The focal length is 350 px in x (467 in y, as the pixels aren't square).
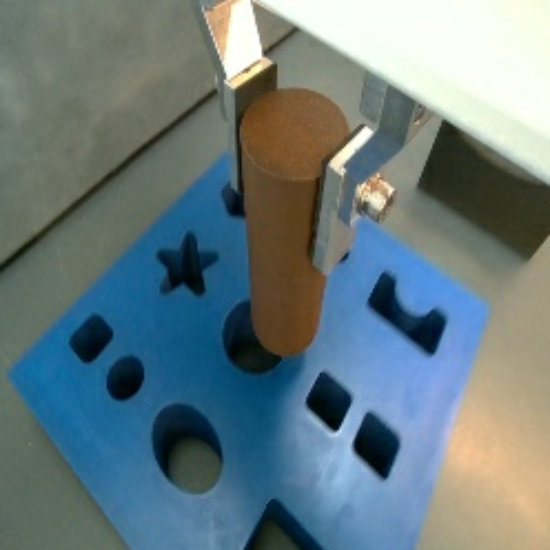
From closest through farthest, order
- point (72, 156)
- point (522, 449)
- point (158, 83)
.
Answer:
point (522, 449), point (72, 156), point (158, 83)

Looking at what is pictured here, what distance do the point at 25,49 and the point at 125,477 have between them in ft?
0.977

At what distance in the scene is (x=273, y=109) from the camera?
13.8 centimetres

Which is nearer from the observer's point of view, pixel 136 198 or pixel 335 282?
pixel 335 282

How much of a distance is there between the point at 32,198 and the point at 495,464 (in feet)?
1.360

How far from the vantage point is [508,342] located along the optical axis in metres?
0.299

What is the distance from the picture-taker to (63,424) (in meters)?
0.194

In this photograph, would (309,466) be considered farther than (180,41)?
No

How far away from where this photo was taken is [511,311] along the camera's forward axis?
31.4 centimetres

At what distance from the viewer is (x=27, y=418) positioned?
0.242m

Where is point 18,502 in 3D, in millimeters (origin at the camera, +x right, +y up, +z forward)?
(-166, -111, 218)

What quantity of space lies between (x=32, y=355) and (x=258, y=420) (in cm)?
14.5

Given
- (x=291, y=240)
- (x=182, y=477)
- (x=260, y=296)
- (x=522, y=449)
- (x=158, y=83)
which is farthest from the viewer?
(x=158, y=83)

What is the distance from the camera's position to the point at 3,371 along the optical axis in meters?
0.257

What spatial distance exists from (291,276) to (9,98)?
0.988 feet

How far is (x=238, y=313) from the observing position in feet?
0.805

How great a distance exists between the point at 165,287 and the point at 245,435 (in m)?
0.101

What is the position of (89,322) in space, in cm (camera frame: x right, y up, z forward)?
(-12.4, -2.4, 22.9)

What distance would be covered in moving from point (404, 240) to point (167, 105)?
0.920 ft

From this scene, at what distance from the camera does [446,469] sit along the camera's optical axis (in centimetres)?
24.8

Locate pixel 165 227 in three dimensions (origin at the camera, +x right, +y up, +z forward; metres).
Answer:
(-0.085, 0.028, 0.266)

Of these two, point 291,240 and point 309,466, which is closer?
point 291,240

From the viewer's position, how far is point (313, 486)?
0.618 ft
